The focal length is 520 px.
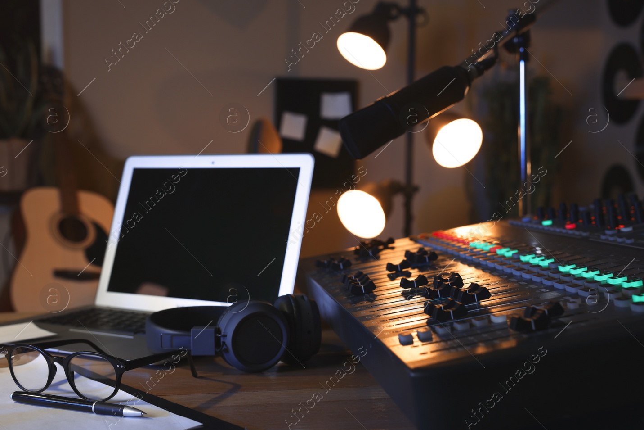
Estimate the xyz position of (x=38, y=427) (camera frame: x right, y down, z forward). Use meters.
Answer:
(-0.24, 0.18, 0.44)

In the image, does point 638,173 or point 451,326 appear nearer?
point 451,326

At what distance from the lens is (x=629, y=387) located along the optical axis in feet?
1.24

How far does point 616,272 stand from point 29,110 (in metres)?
2.45

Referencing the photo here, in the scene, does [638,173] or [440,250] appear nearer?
[440,250]

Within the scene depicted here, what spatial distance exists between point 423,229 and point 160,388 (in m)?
2.49

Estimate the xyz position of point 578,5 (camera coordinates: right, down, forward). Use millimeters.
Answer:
(1405, -1147, 2838)

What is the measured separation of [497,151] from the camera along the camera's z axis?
8.61ft

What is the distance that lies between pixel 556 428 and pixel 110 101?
8.44 feet

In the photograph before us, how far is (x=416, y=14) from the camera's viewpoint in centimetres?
251

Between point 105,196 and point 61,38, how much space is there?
0.77 m

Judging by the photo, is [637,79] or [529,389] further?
[637,79]

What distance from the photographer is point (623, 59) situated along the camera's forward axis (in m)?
2.52

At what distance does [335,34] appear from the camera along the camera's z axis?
109 inches

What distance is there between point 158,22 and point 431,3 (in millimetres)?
1455

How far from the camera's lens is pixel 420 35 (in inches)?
112

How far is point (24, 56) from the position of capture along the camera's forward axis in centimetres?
243

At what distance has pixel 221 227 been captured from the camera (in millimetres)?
815

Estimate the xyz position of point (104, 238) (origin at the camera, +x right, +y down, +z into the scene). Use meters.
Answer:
(-0.87, 0.09, 2.08)

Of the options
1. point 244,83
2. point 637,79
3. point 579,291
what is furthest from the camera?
point 244,83

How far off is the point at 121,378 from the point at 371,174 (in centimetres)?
242

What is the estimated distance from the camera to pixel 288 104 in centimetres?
271

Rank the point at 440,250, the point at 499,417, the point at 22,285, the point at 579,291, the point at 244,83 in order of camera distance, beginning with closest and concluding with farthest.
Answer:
the point at 499,417 → the point at 579,291 → the point at 440,250 → the point at 22,285 → the point at 244,83
